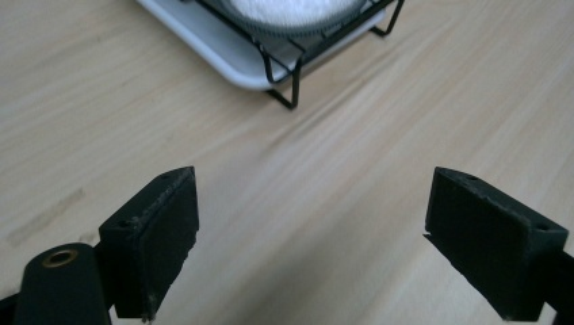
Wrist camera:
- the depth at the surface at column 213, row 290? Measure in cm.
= 14.1
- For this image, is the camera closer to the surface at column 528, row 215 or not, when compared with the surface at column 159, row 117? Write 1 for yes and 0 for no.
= 1
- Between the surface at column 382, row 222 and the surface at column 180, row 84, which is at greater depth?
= surface at column 180, row 84
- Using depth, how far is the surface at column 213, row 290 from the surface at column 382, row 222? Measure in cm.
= 9.4
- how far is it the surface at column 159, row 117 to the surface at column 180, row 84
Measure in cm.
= 2.9
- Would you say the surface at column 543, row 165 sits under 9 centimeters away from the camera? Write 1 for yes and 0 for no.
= 0
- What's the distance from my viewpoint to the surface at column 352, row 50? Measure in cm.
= 22.3
